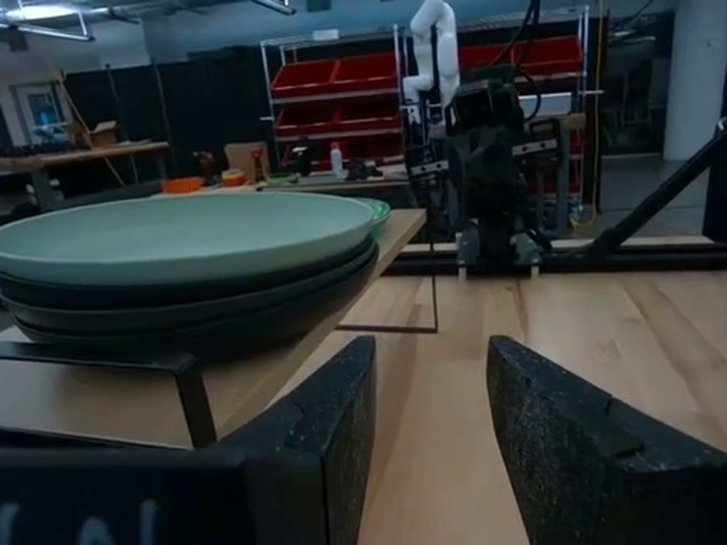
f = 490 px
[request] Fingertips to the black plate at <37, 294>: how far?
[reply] 18.1cm.
